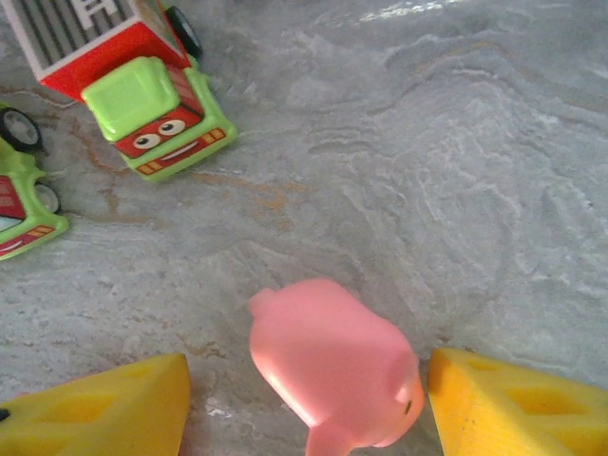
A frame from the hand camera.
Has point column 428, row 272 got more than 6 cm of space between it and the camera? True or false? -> true
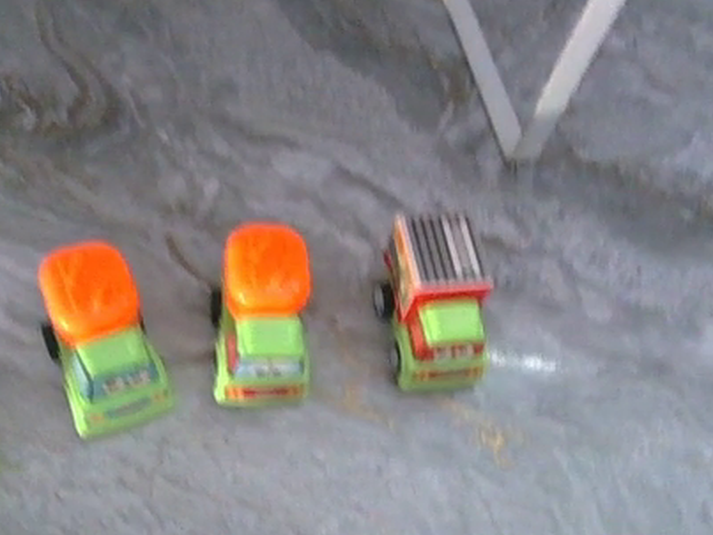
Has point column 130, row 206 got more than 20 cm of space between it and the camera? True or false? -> true
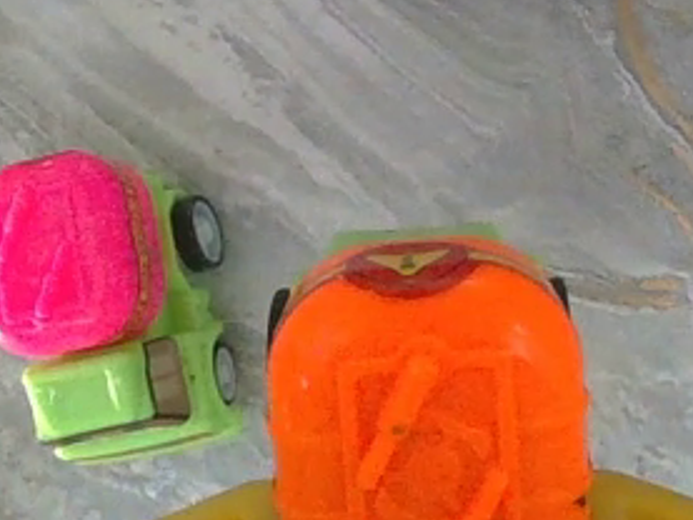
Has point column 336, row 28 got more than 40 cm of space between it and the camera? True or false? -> false
